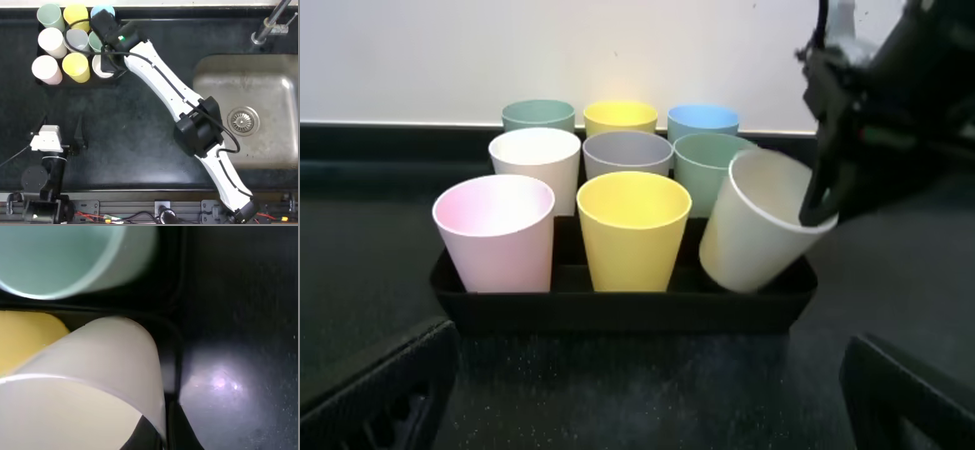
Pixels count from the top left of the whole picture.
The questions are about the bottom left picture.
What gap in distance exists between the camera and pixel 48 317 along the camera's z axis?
16.4cm

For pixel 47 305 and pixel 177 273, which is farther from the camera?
pixel 47 305

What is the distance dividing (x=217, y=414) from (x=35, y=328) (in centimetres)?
15.2

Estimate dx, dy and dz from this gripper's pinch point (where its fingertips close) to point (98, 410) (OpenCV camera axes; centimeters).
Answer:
(-3.7, 0.6, 2.3)

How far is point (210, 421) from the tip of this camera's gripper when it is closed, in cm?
8.7

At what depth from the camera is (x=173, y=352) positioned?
159 millimetres

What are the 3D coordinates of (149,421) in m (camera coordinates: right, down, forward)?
(0.000, 0.031, 0.074)

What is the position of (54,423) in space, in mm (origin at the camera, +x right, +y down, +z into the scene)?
(-50, 46, 110)

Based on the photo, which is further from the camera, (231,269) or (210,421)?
(210,421)

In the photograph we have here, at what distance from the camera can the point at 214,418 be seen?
0.534ft

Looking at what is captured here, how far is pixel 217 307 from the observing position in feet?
0.47

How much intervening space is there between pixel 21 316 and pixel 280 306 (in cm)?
17.9

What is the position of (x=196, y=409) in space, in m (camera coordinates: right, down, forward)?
(0.039, 0.059, 0.165)

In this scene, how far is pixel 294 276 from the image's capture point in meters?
0.13

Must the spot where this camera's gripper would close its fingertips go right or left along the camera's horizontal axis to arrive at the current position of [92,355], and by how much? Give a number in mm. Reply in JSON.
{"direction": "left", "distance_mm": 32}

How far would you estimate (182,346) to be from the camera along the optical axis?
0.16 m

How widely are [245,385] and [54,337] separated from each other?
0.15 metres

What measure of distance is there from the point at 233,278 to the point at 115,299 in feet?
0.29

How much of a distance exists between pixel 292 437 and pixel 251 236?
0.502 ft

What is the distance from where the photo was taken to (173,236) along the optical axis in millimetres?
139

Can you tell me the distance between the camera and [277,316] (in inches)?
5.32

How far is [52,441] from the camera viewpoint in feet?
0.35

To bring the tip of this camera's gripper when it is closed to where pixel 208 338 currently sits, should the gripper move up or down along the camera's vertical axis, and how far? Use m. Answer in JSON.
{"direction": "up", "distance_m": 0.035}
